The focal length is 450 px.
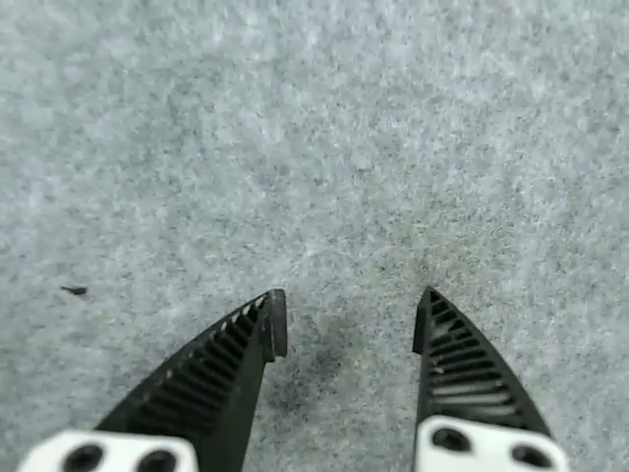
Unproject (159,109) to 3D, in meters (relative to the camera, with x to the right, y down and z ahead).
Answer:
(-0.040, -0.034, 0.126)

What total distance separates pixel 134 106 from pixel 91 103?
0.43 inches

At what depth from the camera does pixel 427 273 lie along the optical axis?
15.2 cm

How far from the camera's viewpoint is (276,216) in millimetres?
138

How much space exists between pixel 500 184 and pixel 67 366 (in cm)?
15.0

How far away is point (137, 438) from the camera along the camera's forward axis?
0.074 meters

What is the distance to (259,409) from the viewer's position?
0.151m

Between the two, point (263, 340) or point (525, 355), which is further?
point (525, 355)

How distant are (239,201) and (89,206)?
0.042 m

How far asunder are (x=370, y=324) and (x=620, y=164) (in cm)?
10.6

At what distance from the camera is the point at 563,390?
173mm

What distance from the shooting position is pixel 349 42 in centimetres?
13.2

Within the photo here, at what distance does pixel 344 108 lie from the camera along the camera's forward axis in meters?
0.136

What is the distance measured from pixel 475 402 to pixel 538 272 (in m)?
0.094

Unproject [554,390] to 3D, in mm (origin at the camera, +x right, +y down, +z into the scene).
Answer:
(97, 61, 172)

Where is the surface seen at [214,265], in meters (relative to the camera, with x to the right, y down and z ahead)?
(-0.027, 0.011, 0.138)

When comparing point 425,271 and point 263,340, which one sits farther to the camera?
point 425,271

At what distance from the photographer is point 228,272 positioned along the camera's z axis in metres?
0.139

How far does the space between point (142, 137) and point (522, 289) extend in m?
0.136

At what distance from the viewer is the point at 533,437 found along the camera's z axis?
74 mm
